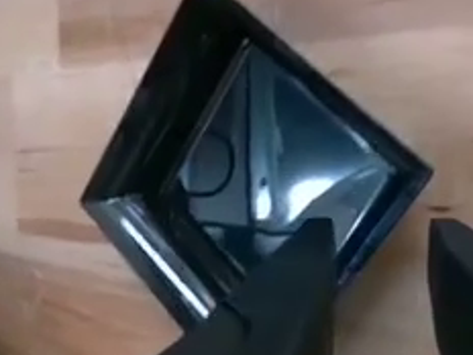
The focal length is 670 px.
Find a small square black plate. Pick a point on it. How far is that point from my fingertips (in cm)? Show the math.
Where the fingertips would meet: pixel (390, 243), depth ≈ 10.9 cm
Small square black plate: pixel (247, 151), depth ≈ 13.2 cm
Forward = object depth − fingertip depth = 13.2 − 10.9 = 2.3 cm
Right of the fingertips ≈ -2.6 cm
Down from the fingertips ≈ -1.4 cm
Straight-line distance = √(forward² + right² + down²) = √(2.3² + (-2.6)² + (-1.4)²) = 3.7 cm
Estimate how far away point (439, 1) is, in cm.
12.0
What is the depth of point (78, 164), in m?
0.175
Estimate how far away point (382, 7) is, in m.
0.126
